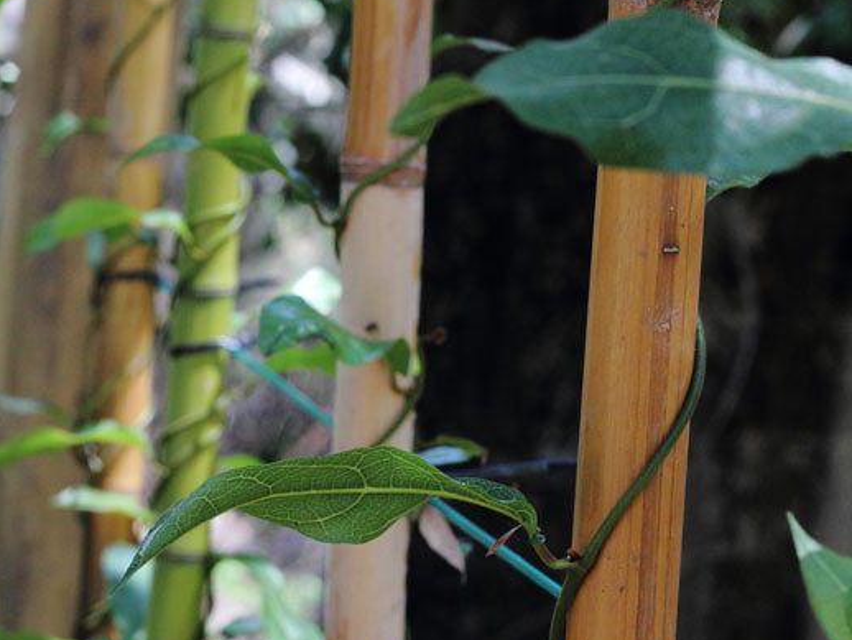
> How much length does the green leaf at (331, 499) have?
83 mm.
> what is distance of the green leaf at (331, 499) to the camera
496 mm.
